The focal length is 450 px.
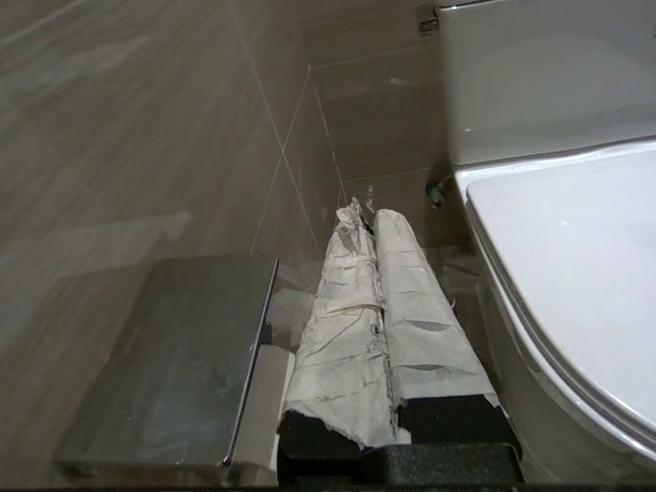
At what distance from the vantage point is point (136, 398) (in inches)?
10.45

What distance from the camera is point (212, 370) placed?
26.8 centimetres

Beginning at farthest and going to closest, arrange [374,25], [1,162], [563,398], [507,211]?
[374,25], [507,211], [563,398], [1,162]

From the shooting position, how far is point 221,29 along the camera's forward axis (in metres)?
0.531

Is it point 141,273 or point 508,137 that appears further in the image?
point 508,137

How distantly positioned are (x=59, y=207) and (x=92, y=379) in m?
0.110

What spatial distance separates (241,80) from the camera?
0.574 metres

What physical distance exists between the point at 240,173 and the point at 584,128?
0.582m

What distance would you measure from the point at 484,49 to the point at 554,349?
0.449 metres

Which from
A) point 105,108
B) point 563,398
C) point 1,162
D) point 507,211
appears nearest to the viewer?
point 1,162

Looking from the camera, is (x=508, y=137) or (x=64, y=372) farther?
(x=508, y=137)

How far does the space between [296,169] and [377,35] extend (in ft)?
1.179

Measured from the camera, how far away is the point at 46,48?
26.9cm

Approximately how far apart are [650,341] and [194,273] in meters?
0.480

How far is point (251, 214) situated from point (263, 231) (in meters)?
0.043

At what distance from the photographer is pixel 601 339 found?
0.491 meters

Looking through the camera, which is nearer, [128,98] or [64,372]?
[64,372]

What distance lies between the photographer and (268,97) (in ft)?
2.232

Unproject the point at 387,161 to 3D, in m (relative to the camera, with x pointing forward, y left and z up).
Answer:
(1.125, -0.150, 0.213)

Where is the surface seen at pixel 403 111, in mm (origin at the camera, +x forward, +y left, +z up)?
(1030, -174, 312)

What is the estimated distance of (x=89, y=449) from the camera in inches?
9.75

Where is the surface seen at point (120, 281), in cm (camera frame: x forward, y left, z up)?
(31.7, 14.9, -2.6)

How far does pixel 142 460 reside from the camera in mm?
235
